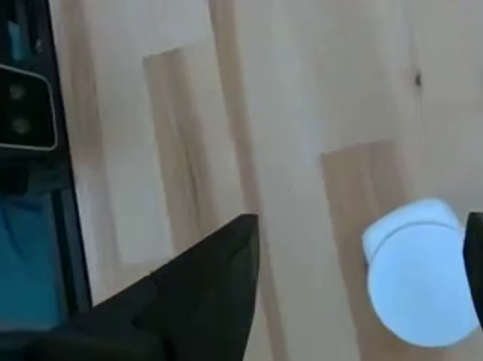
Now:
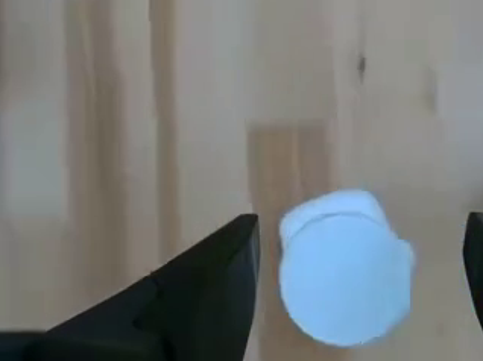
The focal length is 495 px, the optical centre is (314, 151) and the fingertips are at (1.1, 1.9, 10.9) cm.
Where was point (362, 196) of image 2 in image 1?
[435, 205]
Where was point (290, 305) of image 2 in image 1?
[381, 313]
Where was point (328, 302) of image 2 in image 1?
[414, 308]
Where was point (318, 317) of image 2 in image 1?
[406, 322]
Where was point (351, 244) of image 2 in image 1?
[428, 251]
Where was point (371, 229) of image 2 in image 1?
[446, 235]
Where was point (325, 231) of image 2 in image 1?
[404, 241]
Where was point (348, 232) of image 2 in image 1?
[424, 240]
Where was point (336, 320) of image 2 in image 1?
[423, 324]
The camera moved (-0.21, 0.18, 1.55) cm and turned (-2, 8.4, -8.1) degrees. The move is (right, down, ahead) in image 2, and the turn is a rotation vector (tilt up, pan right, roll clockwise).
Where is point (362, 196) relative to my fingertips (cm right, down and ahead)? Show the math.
Match in image 1: (435, 205)
Lens distortion: small
With the camera's turn undone = (435, 205) rotated by (2, -8.4, 8.1) degrees = (353, 198)
Parallax in x = 353 - 362 = -9 px, too small to triangulate
Depth by eye ≈ 17.2 cm
Right of the camera = (x - centre x) * depth / focal length = (362 - 314) * 17.2 / 495 = 1.7 cm
Down from the camera = (y - centre y) * depth / focal length = (196 - 151) * 17.2 / 495 = 1.6 cm
Offset = (right, down, depth) - fingertips = (1.7, 1.6, 17.2) - (1.1, 1.9, 10.9) = (0.6, -0.3, 6.3) cm
Would closing now pinch that exact spot? no
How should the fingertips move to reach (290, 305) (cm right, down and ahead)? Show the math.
Match in image 1: (381, 313)
Lens distortion: small, but the parallax is too slight for a reliable depth
Depth by eye ≈ 14.6 cm
Right of the camera = (x - centre x) * depth / focal length = (290 - 314) * 14.6 / 495 = -0.7 cm
Down from the camera = (y - centre y) * depth / focal length = (305 - 151) * 14.6 / 495 = 4.5 cm
Offset = (right, down, depth) - fingertips = (-0.7, 4.5, 14.6) - (1.1, 1.9, 10.9) = (-1.8, 2.6, 3.7) cm
Would closing now pinch that exact spot? no
